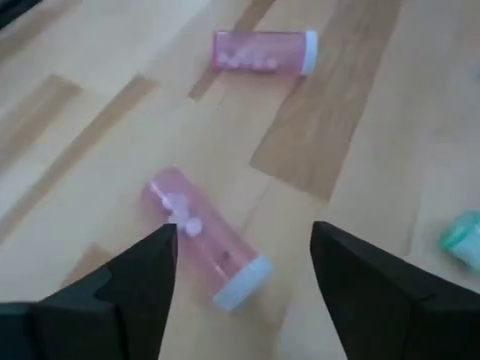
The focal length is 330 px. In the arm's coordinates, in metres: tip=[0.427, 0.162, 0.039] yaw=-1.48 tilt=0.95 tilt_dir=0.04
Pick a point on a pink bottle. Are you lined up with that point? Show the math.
Pink bottle: pixel (236, 269)
Where the gripper would land, going straight down: (235, 268)
Error right in the image ≈ 0.001 m
Error up in the image ≈ 0.000 m
Image right, in the arm's axes = (cos(yaw), sin(yaw)) = (cos(-1.48), sin(-1.48)) = (0.091, -0.996)
Image up, in the arm's axes = (-sin(yaw), cos(yaw)) = (0.996, 0.091)
Move = error right · image right + error up · image up = 0.001 · (0.091, -0.996) + 0.000 · (0.996, 0.091) = (0.000, -0.001) m
Target = tip + move = (0.427, 0.162) + (0.000, -0.001) = (0.427, 0.161) m
Length of the move = √(0.000² + (-0.001)²) = 0.001 m
Lined up (within 0.02 m)? 0.001 < 0.02, so yes
